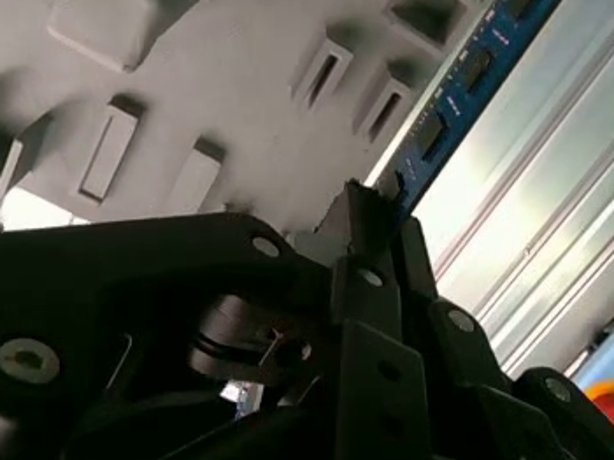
Find how much deeper point (369,37) is than point (274,357) in this image.
I'd say 23.6 centimetres.
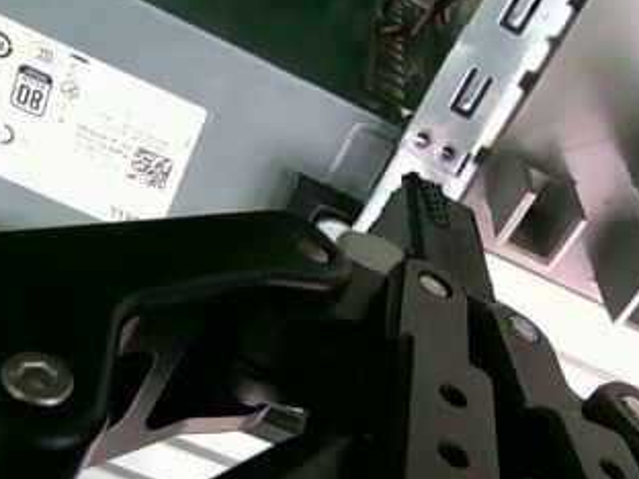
Find how much deeper point (189,203) is than point (476,21) in this image.
I'd say 4.3 centimetres.
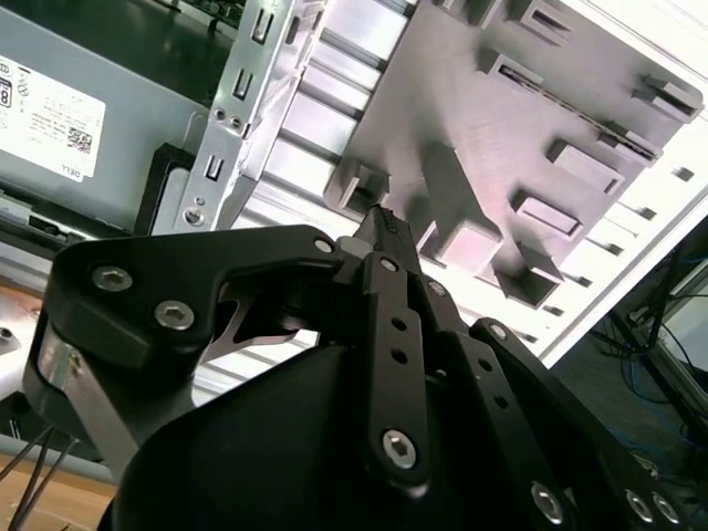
Find how much deeper point (632,279) is than point (572,513) in this image.
I'd say 34.1 centimetres.
